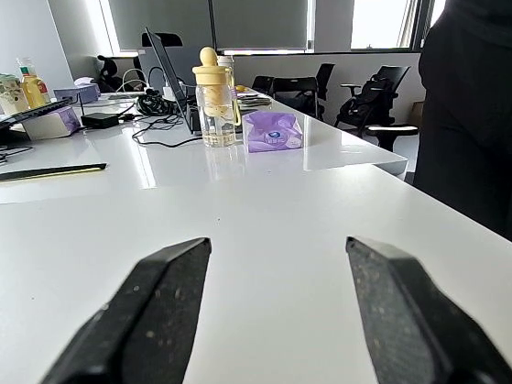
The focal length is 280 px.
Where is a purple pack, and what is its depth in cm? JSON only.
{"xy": [269, 130], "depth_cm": 58.1}
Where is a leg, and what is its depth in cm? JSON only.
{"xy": [456, 171], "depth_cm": 45.5}
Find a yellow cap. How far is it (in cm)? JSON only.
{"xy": [211, 74], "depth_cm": 55.5}
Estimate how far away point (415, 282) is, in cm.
6.4
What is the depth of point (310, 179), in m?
0.45
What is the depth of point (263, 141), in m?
0.58
